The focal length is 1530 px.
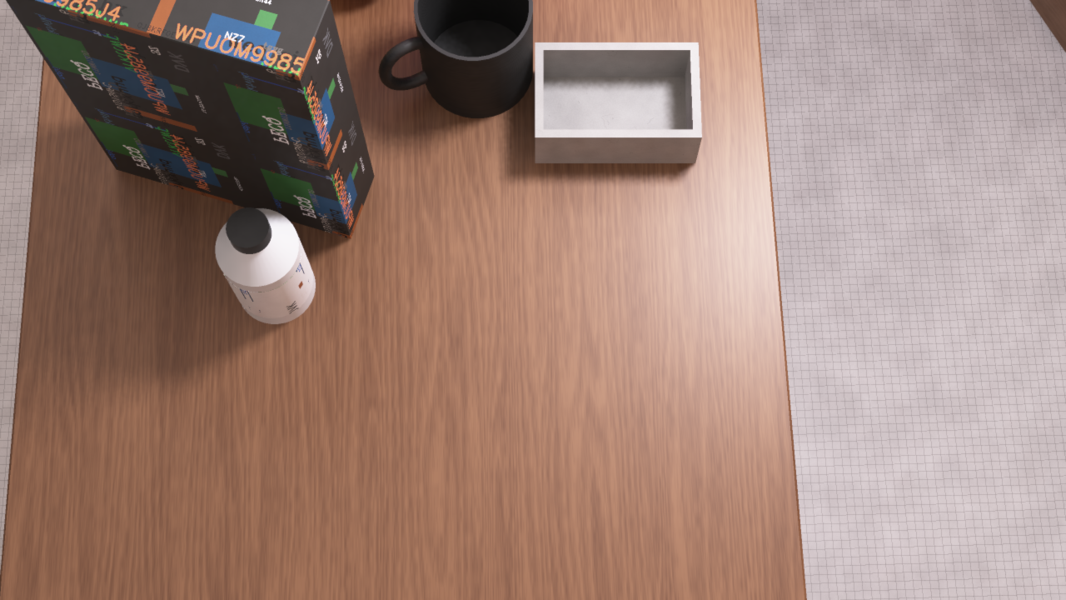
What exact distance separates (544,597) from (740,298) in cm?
27.4

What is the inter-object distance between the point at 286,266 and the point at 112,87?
171 mm

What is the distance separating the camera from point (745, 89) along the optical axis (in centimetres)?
123.3

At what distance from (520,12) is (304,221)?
0.24 m

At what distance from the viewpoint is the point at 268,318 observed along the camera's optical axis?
1.16 m

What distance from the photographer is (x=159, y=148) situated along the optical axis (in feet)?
3.71

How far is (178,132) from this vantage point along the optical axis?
42.74 inches

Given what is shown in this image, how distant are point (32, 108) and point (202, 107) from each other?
4.182ft

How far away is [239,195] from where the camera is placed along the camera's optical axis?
1.18 metres

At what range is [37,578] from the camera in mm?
1109

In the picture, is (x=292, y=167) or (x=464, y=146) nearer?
(x=292, y=167)

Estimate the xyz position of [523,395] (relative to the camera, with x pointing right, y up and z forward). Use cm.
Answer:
(-0.7, -7.2, 115.2)

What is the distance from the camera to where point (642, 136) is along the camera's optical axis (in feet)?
3.83

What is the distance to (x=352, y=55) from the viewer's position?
1.24 m

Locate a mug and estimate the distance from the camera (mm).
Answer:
(469, 37), 1244 mm

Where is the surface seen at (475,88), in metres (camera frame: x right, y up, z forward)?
(-0.044, 0.163, 1.175)

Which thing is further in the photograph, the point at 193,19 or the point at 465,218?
the point at 465,218

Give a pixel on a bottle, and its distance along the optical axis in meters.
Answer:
[266,265], 1.078 meters

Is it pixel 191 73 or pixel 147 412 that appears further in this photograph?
pixel 147 412
